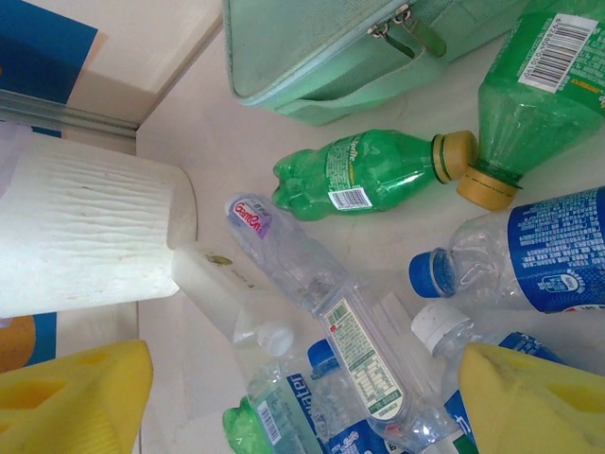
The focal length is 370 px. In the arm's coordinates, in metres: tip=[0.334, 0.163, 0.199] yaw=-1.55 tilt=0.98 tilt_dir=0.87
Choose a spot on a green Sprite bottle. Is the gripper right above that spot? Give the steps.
Green Sprite bottle: at (364, 172)
Spot straight below the gripper: (513, 315)
Gap right in the image: about -0.082 m
Gap up in the image: about 0.088 m
Image right, in the arm's axes = (cos(yaw), sin(yaw)) = (cos(-1.55), sin(-1.55)) = (0.021, -1.000)
Image up, in the arm's axes = (-sin(yaw), cos(yaw)) = (1.000, 0.021)
Move = gap right * image right + gap up * image up = -0.082 * (0.021, -1.000) + 0.088 * (1.000, 0.021) = (0.086, 0.084) m
New position = tip + move = (0.334, 0.163) + (0.086, 0.084) = (0.420, 0.247) m
Distance to move = sqrt(0.086^2 + 0.084^2) = 0.120 m
Lined up (within 0.02 m)? 0.120 >= 0.02, so no
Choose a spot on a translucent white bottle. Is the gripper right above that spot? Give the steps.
Translucent white bottle: at (440, 325)
Spot straight below the gripper: (513, 315)
Gap right in the image: about -0.039 m
Gap up in the image: about -0.009 m
Image right, in the arm's axes = (cos(yaw), sin(yaw)) = (cos(-1.55), sin(-1.55)) = (0.021, -1.000)
Image up, in the arm's axes = (-sin(yaw), cos(yaw)) = (1.000, 0.021)
Move = gap right * image right + gap up * image up = -0.039 * (0.021, -1.000) + (-0.009) * (1.000, 0.021) = (-0.010, 0.039) m
New position = tip + move = (0.334, 0.163) + (-0.010, 0.039) = (0.324, 0.202) m
Distance to move = sqrt((-0.010)^2 + 0.039^2) = 0.040 m
Lined up (within 0.02 m)? 0.040 >= 0.02, so no
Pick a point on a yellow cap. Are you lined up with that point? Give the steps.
Yellow cap: at (486, 191)
Spot straight below the gripper: (513, 315)
Gap right in the image: about -0.010 m
Gap up in the image: about 0.066 m
Image right, in the arm's axes = (cos(yaw), sin(yaw)) = (cos(-1.55), sin(-1.55)) = (0.021, -1.000)
Image up, in the arm's axes = (-sin(yaw), cos(yaw)) = (1.000, 0.021)
Move = gap right * image right + gap up * image up = -0.010 * (0.021, -1.000) + 0.066 * (1.000, 0.021) = (0.066, 0.011) m
New position = tip + move = (0.334, 0.163) + (0.066, 0.011) = (0.400, 0.174) m
Distance to move = sqrt(0.066^2 + 0.011^2) = 0.067 m
Lined up (within 0.02 m)? 0.067 >= 0.02, so no
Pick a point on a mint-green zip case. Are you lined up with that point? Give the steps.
Mint-green zip case: at (316, 61)
Spot straight below the gripper: (513, 315)
Gap right in the image: about -0.096 m
Gap up in the image: about 0.161 m
Image right, in the arm's axes = (cos(yaw), sin(yaw)) = (cos(-1.55), sin(-1.55)) = (0.021, -1.000)
Image up, in the arm's axes = (-sin(yaw), cos(yaw)) = (1.000, 0.021)
Move = gap right * image right + gap up * image up = -0.096 * (0.021, -1.000) + 0.161 * (1.000, 0.021) = (0.159, 0.099) m
New position = tip + move = (0.334, 0.163) + (0.159, 0.099) = (0.493, 0.262) m
Distance to move = sqrt(0.159^2 + 0.099^2) = 0.187 m
Lined up (within 0.02 m)? 0.187 >= 0.02, so no
